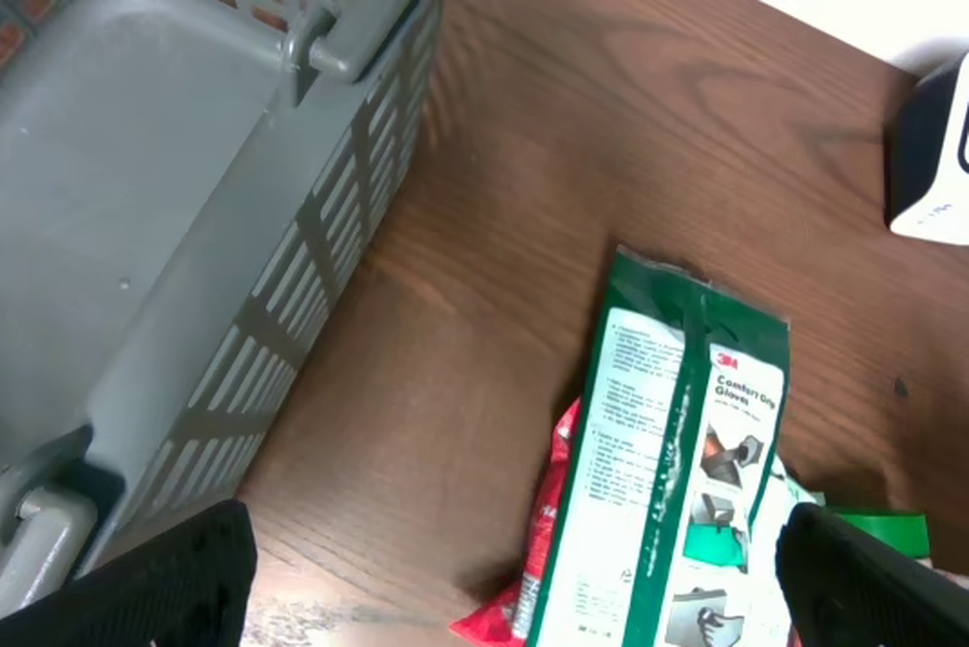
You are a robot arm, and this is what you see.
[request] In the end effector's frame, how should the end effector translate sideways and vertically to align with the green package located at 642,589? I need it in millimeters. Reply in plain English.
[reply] To center the green package located at 642,589 on the tool axis, the gripper moves 75 millimeters right and 207 millimeters down.
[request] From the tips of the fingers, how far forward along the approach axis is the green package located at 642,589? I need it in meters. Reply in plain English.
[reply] In the gripper's forward direction, the gap from the tips to the green package located at 642,589 measures 0.162 meters.
